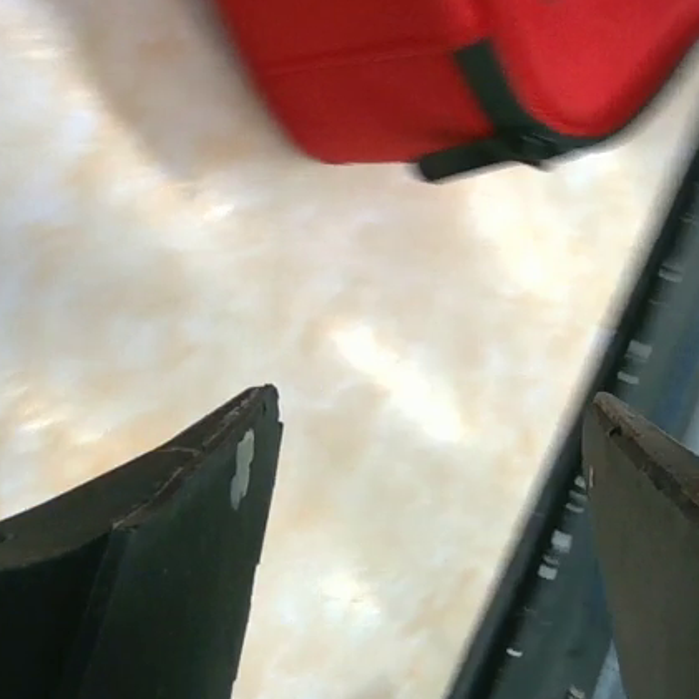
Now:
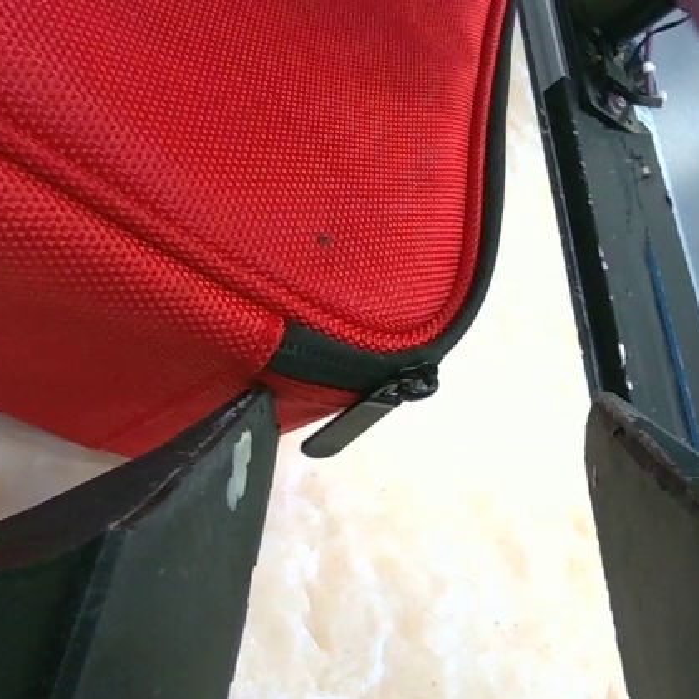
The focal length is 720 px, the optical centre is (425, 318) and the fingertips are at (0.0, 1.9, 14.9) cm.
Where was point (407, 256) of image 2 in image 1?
[585, 64]
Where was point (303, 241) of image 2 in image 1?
out of view
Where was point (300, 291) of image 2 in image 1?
[512, 20]
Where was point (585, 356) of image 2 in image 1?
[602, 329]
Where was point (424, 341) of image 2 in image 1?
[558, 132]
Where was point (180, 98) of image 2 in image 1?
out of view
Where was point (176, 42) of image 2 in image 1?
out of view
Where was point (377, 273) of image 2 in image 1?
[561, 55]
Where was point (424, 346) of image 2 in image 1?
[556, 135]
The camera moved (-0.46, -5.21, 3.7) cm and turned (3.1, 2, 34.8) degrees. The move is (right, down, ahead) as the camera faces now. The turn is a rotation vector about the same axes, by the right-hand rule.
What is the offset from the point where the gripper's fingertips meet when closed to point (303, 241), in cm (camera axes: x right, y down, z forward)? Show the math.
In image 1: out of view, so can't triangulate
Estimated depth ~ 14.4 cm
Right of the camera = (x - centre x) * depth / focal length = (303 - 425) * 14.4 / 720 = -2.4 cm
Down from the camera = (y - centre y) * depth / focal length = (241 - 318) * 14.4 / 720 = -1.5 cm
From the fingertips = (right, down, depth) - fingertips = (-2.4, -1.5, 14.4) - (0.0, 1.9, 14.9) = (-2.4, -3.4, -0.5) cm
Between the fingers? no
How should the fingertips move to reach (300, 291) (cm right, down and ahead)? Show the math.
In image 1: (512, 20)
Lens distortion: small
Without the rotation = (512, 20) rotated by (-3.1, -2, -34.8) degrees = (316, 73)
Parallax in y = 73 - 291 = -218 px
Pixels from centre = 73 - 318 = -245 px
Depth = (focal length * move down - pixels from centre * move ahead) / parallax = (720 * (-5.21) - (-245) * 3.7) / (-218) = (-3751.2 - (-906.5)) / (-218) = -2844.7 / (-218) = 13.0 cm
Right of the camera = (x - centre x) * depth / focal length = (300 - 425) * 13.0 / 720 = -2.3 cm
Down from the camera = (y - centre y) * depth / focal length = (291 - 318) * 13.0 / 720 = -0.5 cm
From the fingertips = (right, down, depth) - fingertips = (-2.3, -0.5, 13.0) - (0.0, 1.9, 14.9) = (-2.3, -2.4, -1.9) cm
Between the fingers? no
